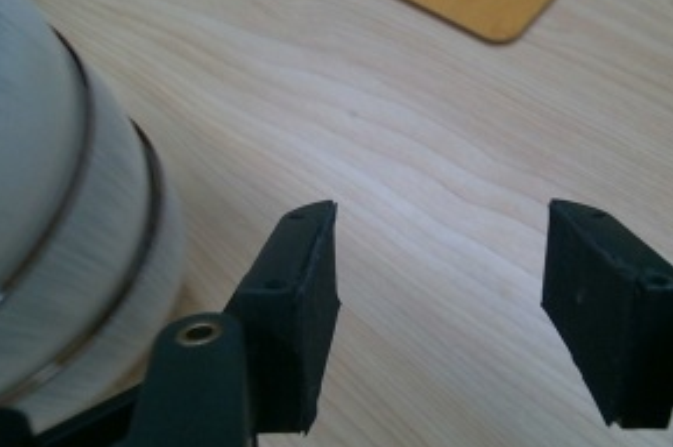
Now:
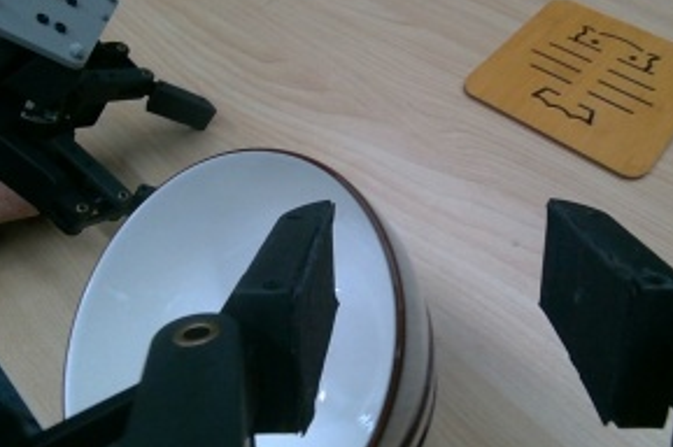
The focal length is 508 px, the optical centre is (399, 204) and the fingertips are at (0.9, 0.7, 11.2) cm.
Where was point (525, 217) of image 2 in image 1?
[369, 86]
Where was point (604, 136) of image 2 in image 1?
out of view
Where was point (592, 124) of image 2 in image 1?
out of view
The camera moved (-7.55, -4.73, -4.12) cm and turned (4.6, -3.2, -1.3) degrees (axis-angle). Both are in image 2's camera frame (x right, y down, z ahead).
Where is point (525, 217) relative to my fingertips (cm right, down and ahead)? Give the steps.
Same point in image 1: (369, 86)
Lens distortion: small
Corrected for the turn = (369, 86) rotated by (-4.6, 3.2, 1.3) degrees = (400, 128)
Shift in x = 400 − 525 = -125 px
Pixels from centre = 400 − 399 = 1 px
Depth = (focal length × move right − pixels from centre × move ahead) ÷ shift = (508 × (-7.55) − 1 × (-4.12)) ÷ (-125) = (-3835.4 − (-4.12)) ÷ (-125) = -3831.28 ÷ (-125) = 30.7 cm
Right of the camera = (x − centre x) × depth ÷ focal length = (525 − 399) × 30.7 ÷ 508 = 7.6 cm
Down from the camera = (y − centre y) × depth ÷ focal length = (217 − 204) × 30.7 ÷ 508 = 0.8 cm
From the fingertips = (right, down, depth) − fingertips = (7.6, 0.8, 30.7) − (0.9, 0.7, 11.2) = (6.7, 0.1, 19.5) cm
If I closed now, would that point be between the fingertips? no
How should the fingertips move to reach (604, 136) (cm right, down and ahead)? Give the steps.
Same point in image 1: out of view, so can't triangulate
Depth ≈ 33.6 cm
Right of the camera = (x − centre x) × depth ÷ focal length = (604 − 399) × 33.6 ÷ 508 = 13.6 cm
Down from the camera = (y − centre y) × depth ÷ focal length = (136 − 204) × 33.6 ÷ 508 = -4.5 cm
From the fingertips = (right, down, depth) − fingertips = (13.6, -4.5, 33.6) − (0.9, 0.7, 11.2) = (12.7, -5.2, 22.4) cm
If I closed now, would that point be between the fingertips? no
